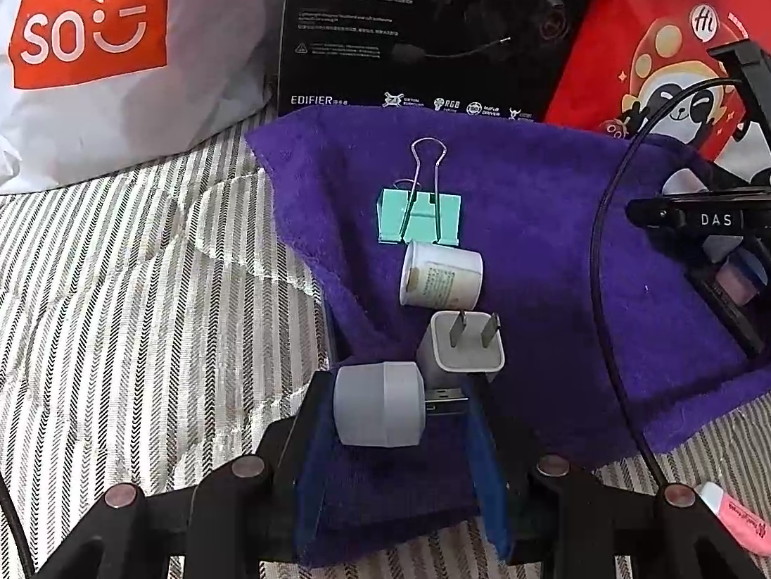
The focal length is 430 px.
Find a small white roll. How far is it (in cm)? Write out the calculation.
Location: (441, 274)
Edge pixels: (402, 272), (482, 283)
Apparent size = √((482 - 402)² + (283 - 272)²) = 81 px
True size ≈ 3.4 cm
Depth = focal length × true size / apparent size = 430 × 3.4 / 81 = 18.0 cm
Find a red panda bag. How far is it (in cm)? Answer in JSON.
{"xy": [679, 3], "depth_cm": 22.9}
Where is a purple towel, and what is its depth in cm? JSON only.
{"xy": [546, 236], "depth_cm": 24.8}
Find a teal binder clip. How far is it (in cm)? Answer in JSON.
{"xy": [420, 215], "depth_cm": 21.7}
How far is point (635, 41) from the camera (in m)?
0.255
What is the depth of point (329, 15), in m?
0.230
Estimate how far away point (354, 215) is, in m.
0.221
